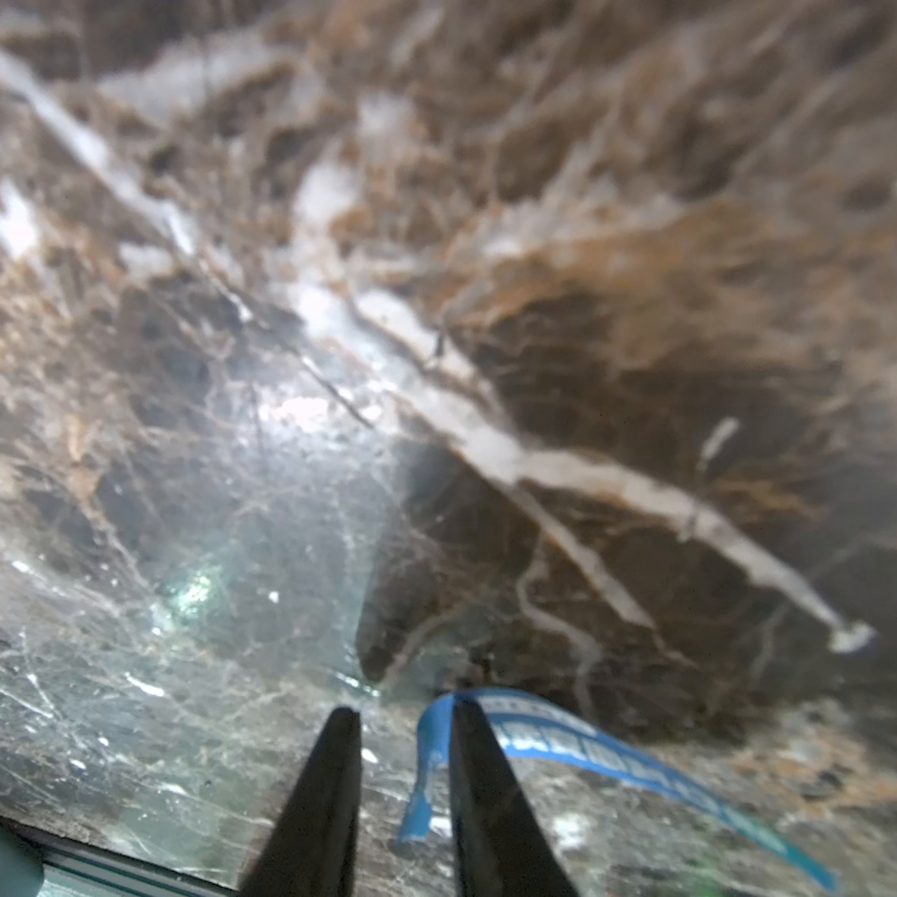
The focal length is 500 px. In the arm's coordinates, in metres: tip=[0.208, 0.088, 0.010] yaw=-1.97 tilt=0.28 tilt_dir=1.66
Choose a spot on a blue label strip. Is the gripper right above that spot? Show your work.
Blue label strip: at (537, 733)
Going straight down, the gripper lands at: (412, 708)
Gap right in the picture: about 0.023 m
Gap up in the picture: about 0.010 m (measured parallel to the ground, though from here the point appears below the landing spot)
Picture right, in the arm's axes = (cos(yaw), sin(yaw)) = (cos(-1.97), sin(-1.97)) = (-0.389, -0.921)
Picture up, in the arm's axes = (-sin(yaw), cos(yaw)) = (0.921, -0.389)
Move = gap right * picture right + gap up * picture up = 0.023 * (-0.389, -0.921) + 0.010 * (0.921, -0.389) = (0.000, -0.025) m
New position = tip + move = (0.208, 0.088) + (0.000, -0.025) = (0.208, 0.063) m
Distance to move = sqrt(0.000^2 + (-0.025)^2) = 0.025 m
Lined up (within 0.02 m)? 0.025 >= 0.02, so no
